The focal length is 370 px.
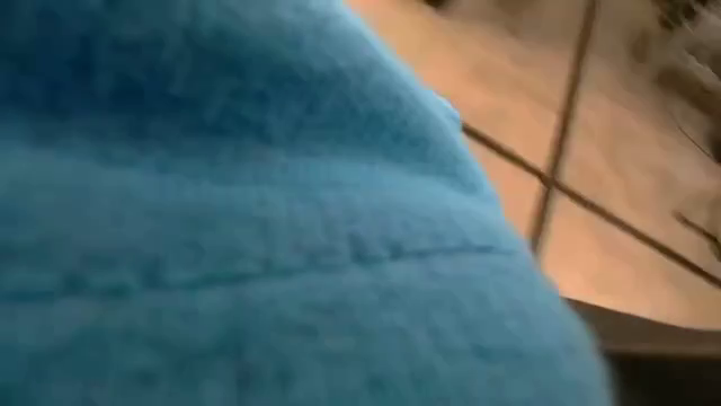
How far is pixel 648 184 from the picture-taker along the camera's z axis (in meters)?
2.15

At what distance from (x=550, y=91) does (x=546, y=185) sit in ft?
2.71

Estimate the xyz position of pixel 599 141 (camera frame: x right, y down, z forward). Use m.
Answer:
(1.465, -0.388, 2.230)

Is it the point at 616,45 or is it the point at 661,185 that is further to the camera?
the point at 616,45

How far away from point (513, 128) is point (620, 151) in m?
0.78

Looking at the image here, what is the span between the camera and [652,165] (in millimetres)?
2268

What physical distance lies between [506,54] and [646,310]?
66.96 inches

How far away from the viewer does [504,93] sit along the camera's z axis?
2199mm

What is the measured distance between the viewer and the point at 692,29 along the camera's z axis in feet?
7.59

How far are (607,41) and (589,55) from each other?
15.66 inches

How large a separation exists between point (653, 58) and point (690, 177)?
0.96 meters

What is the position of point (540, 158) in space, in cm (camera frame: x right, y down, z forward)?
(97.4, -25.2, 198.3)

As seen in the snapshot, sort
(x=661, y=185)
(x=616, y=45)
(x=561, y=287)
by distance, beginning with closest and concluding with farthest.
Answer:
(x=561, y=287) < (x=661, y=185) < (x=616, y=45)

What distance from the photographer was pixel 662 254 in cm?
188.4

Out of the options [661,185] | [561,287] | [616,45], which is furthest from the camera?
[616,45]

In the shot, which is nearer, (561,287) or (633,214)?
(561,287)

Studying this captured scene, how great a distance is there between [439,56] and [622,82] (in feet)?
5.07

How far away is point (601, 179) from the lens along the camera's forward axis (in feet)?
6.72

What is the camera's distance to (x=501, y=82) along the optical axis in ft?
7.35

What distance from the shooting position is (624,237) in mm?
1864

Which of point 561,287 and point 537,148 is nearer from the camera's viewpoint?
point 561,287

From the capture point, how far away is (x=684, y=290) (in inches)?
70.66

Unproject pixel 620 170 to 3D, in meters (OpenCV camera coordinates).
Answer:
(1.529, -0.201, 2.143)
